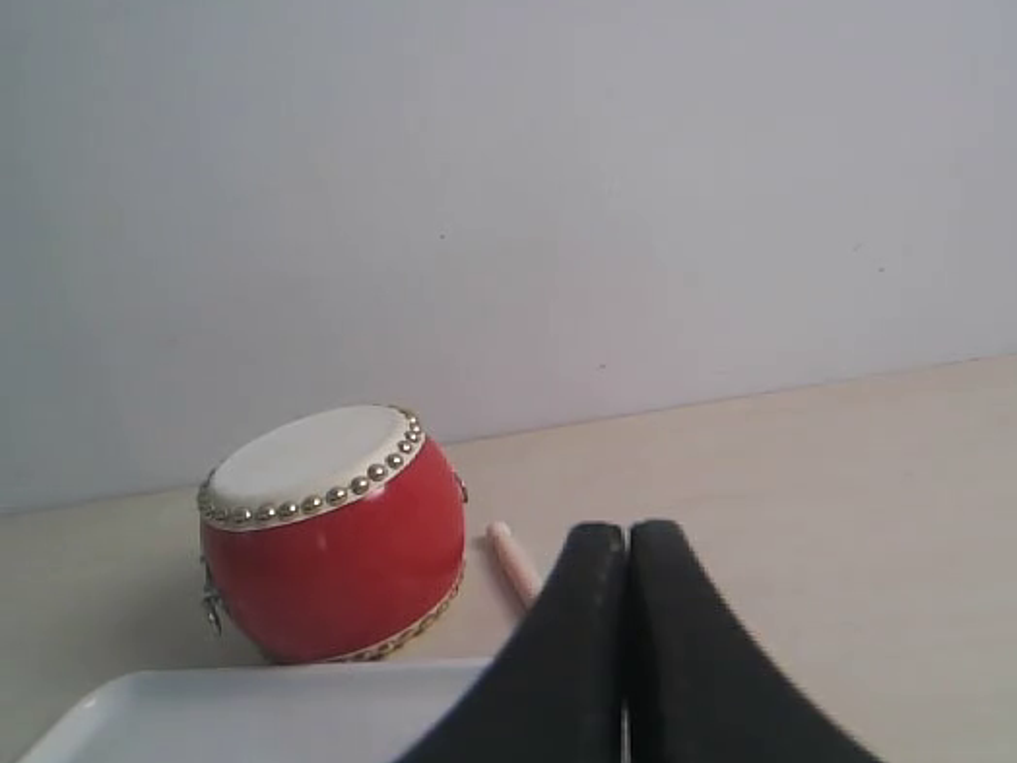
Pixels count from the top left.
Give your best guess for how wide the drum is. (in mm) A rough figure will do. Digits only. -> 142
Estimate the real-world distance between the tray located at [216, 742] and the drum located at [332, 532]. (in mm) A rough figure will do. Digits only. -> 114
